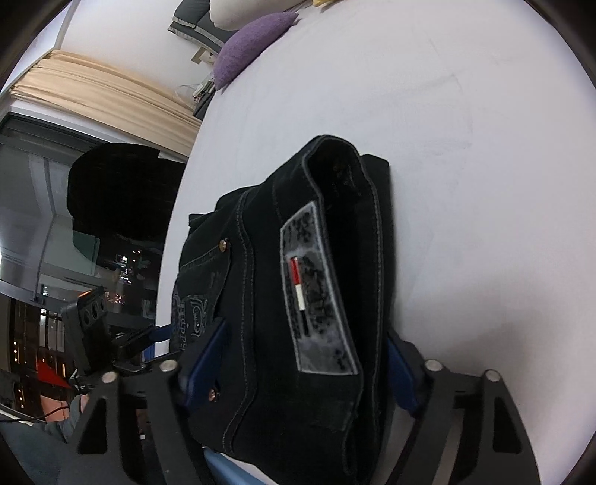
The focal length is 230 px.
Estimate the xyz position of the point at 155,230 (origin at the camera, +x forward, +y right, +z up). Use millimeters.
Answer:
(980, -711, 122)

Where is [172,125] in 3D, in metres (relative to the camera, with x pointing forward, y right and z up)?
(1.317, -0.932, 0.957)

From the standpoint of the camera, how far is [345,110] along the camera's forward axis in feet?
0.598

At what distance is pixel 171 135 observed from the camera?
4.321 ft

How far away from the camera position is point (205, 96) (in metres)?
1.337

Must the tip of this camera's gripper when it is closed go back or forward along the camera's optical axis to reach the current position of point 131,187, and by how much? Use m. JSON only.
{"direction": "forward", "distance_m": 0.727}

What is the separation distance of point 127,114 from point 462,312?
1.885 metres

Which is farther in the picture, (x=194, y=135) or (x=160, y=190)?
(x=194, y=135)

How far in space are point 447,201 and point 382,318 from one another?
0.072 meters

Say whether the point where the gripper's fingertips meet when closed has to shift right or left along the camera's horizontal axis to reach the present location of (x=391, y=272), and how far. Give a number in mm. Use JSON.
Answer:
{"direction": "right", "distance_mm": 48}

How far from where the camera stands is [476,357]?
73mm

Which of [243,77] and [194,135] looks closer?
[243,77]

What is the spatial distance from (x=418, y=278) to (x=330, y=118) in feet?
0.564

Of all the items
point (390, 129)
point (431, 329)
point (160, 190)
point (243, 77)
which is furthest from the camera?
point (160, 190)

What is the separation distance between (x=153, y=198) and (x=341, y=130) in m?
1.060

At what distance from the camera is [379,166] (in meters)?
0.133

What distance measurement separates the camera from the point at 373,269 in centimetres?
10.7

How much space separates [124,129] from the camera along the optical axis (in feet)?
3.384

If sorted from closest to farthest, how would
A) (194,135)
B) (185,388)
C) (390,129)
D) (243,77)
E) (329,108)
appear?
(185,388) → (390,129) → (329,108) → (243,77) → (194,135)

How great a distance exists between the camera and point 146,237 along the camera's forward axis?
96.7 cm

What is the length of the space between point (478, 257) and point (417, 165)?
6.8cm

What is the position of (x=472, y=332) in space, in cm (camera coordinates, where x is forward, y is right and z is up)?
(7.8, 8.0, -3.6)

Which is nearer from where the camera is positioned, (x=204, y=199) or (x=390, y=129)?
(x=390, y=129)

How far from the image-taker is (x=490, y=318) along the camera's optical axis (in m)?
0.074

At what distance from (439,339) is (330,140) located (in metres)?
0.114

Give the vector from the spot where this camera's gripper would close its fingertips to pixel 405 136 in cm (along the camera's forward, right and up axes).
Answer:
(0.2, 7.3, 11.8)

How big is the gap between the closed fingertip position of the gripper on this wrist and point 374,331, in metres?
0.046
